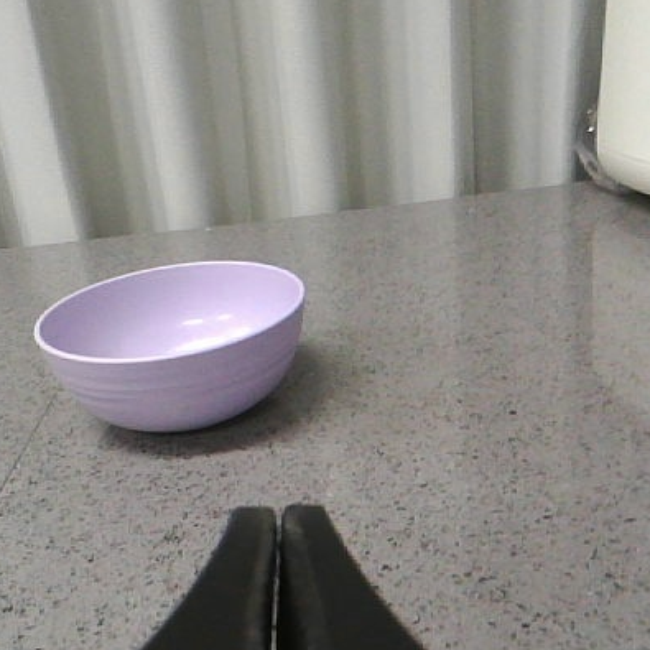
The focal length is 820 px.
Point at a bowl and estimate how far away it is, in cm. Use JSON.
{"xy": [209, 321], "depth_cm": 46.3}
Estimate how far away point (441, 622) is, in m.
0.264
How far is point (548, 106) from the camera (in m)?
0.756
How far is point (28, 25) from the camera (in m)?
0.704
